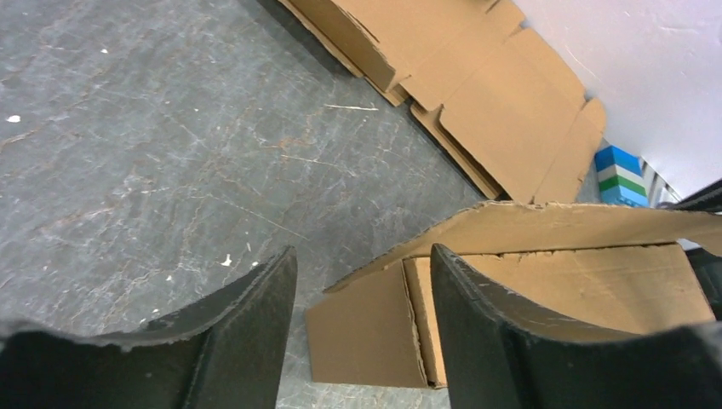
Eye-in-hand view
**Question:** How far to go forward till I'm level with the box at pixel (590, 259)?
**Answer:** 4.3cm

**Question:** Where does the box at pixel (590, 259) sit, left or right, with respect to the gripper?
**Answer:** right

